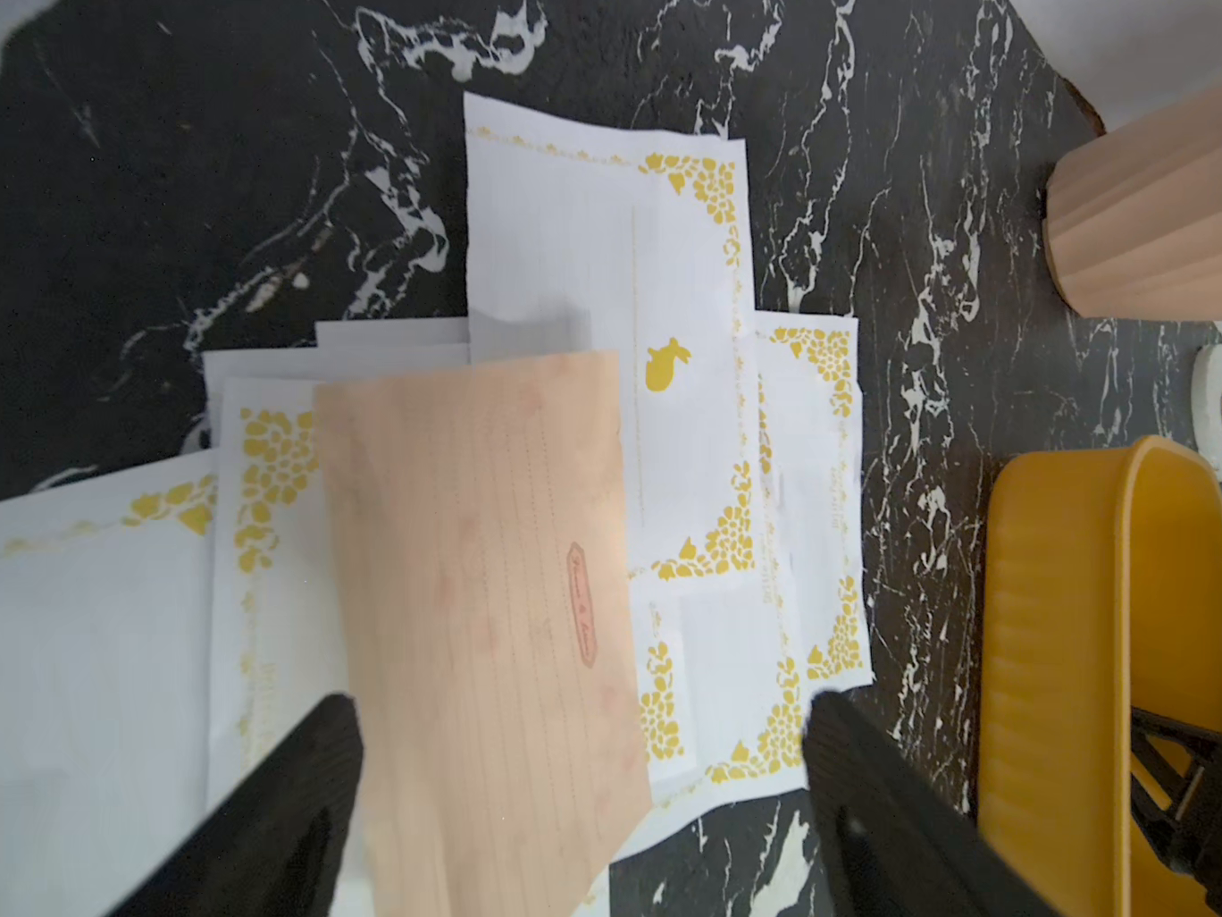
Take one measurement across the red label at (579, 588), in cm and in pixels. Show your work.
Actual size ≈ 3.5 cm
Opposite edges: (573, 542), (591, 665)
Apparent size = √((591 - 573)² + (665 - 542)²) = 124 px
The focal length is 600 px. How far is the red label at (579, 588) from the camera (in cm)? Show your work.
Depth = focal length · actual size / apparent size = 600 · 3.5 / 124 = 16.9 cm
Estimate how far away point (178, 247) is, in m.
0.142
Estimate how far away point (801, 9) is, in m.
0.270
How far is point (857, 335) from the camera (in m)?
0.279
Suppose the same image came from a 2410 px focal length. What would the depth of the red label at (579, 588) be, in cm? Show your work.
Depth = focal length · actual size / apparent size = 2410 · 3.5 / 124 = 68.0 cm
